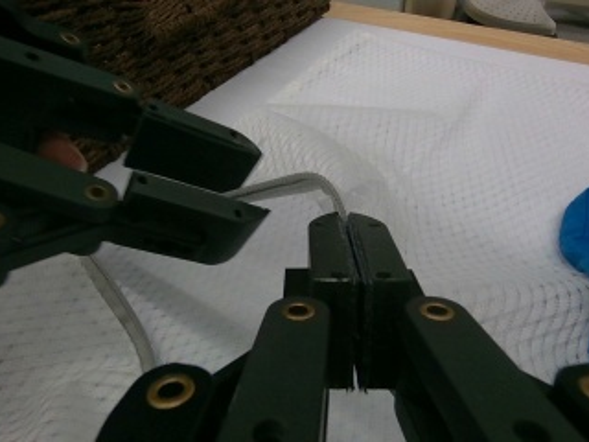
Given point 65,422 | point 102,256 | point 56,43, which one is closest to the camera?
point 56,43

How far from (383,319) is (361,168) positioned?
0.18m

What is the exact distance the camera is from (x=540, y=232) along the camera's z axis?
203mm

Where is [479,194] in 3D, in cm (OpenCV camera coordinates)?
(10.6, -1.5, 22.4)

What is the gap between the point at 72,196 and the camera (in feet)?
0.30

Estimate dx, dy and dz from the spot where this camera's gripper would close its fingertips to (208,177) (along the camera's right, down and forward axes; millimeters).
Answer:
(-43, -22, 30)

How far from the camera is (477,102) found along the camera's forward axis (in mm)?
288

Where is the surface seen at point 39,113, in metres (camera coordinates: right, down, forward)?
(-0.076, -0.032, 0.122)

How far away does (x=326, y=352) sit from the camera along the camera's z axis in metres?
0.06

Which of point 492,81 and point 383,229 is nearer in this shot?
point 383,229

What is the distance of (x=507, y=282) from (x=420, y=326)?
143mm

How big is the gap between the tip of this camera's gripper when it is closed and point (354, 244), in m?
0.02

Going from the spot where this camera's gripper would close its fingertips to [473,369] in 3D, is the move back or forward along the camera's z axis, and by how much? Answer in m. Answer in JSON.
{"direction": "back", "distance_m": 0.057}

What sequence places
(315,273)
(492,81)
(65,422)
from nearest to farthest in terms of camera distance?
(315,273) → (65,422) → (492,81)

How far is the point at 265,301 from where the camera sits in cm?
18.8

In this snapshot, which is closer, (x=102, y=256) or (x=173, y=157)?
(x=173, y=157)

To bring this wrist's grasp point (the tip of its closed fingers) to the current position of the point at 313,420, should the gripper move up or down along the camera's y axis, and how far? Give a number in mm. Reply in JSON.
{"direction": "down", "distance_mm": 18}

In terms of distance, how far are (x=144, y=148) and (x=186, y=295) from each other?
8.6 cm

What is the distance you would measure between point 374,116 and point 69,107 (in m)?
0.21

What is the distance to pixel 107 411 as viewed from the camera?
6.22 inches

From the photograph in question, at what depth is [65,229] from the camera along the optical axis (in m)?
0.10

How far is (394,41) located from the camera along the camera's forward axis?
14.46 inches

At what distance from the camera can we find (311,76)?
33.3 centimetres

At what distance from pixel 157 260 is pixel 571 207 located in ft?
0.72

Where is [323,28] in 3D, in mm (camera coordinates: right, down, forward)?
(29, -193, 398)

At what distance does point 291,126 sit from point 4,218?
21.7 cm
